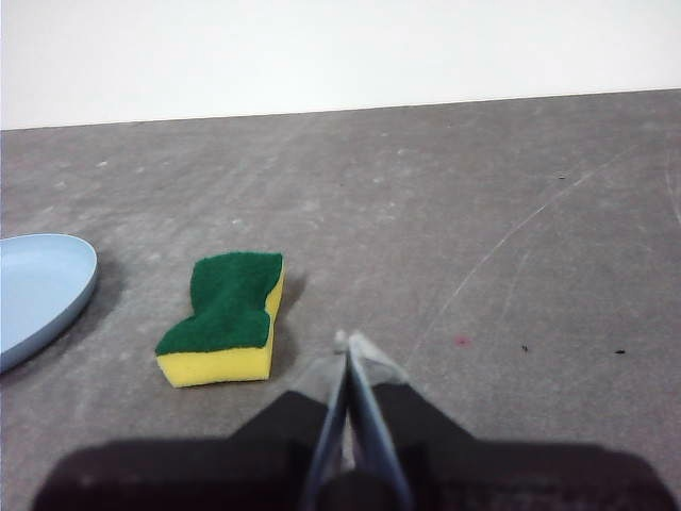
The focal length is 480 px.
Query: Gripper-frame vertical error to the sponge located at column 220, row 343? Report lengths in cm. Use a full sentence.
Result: The up/down move of the end effector in its own frame that lines it up with the sponge located at column 220, row 343 is 7.9 centimeters down.
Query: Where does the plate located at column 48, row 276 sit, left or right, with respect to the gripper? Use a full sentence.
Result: To bring the tool in line with the plate located at column 48, row 276, nudge it left.
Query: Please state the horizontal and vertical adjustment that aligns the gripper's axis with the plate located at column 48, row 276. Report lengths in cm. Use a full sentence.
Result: The alignment correction needed for the plate located at column 48, row 276 in the end effector's frame is 26.3 centimeters left and 9.9 centimeters down.
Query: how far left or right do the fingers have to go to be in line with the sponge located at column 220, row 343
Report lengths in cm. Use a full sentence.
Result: Seen from the wrist camera, the sponge located at column 220, row 343 is offset from the fingertips by 7.5 centimeters left.
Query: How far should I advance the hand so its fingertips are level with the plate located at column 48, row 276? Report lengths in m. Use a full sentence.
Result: The forward distance from the fingertips along the gripper's pointing direction to the plate located at column 48, row 276 is 0.273 meters.
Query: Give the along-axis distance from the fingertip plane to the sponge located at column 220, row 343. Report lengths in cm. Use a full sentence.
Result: Measured along the approach axis, the fingertips are short of the sponge located at column 220, row 343 by 13.0 centimeters.
